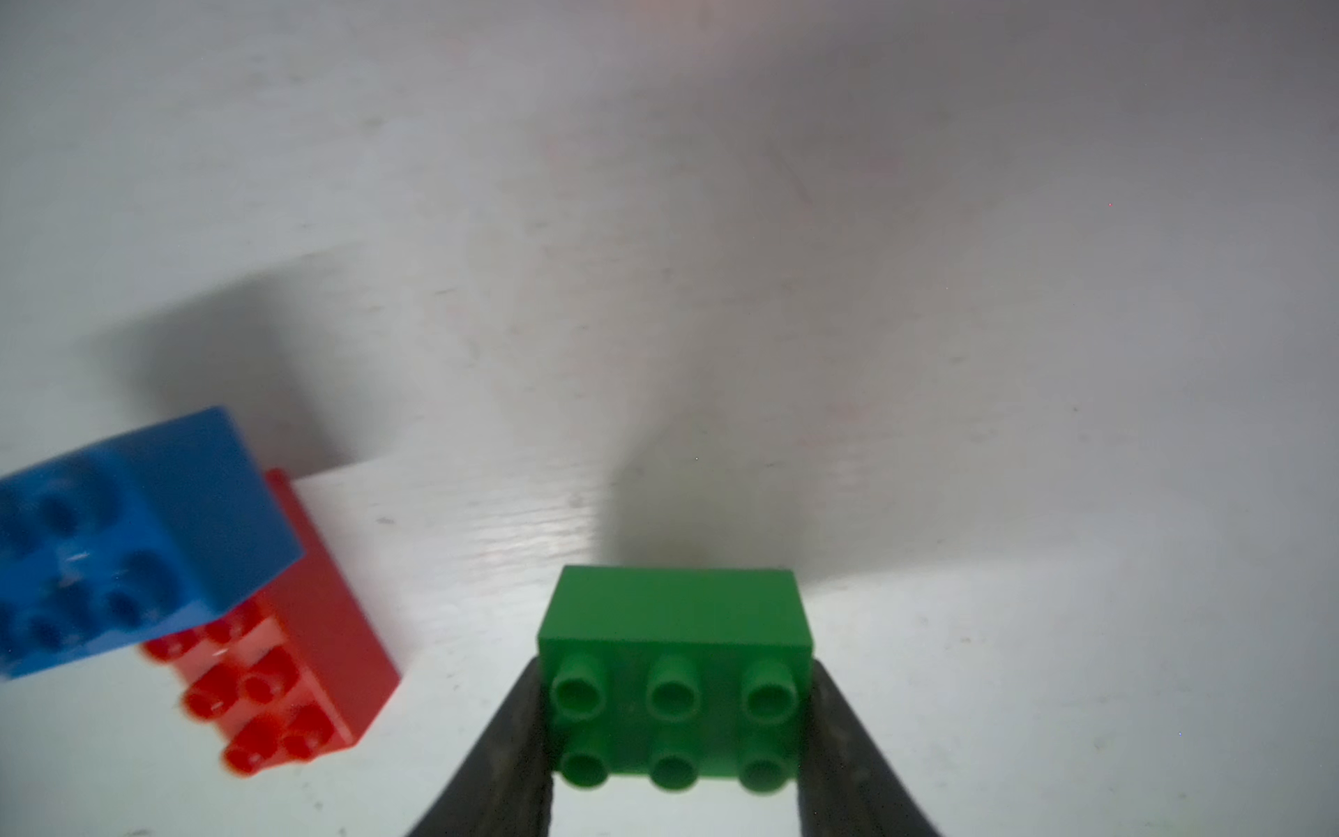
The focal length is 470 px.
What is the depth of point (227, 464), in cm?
8.6
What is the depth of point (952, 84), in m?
0.084
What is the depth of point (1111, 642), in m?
0.117
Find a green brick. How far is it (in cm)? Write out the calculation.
Position in the image: (676, 655)
Edges: (543, 676), (809, 682)
Size in pixels = √((809 - 543)² + (682 - 676)²) = 266 px
Physical size ≈ 4.3 cm
Distance = focal length × physical size / size in pixels = 470 × 4.3 / 266 = 7.6 cm
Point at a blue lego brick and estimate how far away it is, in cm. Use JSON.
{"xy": [146, 530], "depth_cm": 7.4}
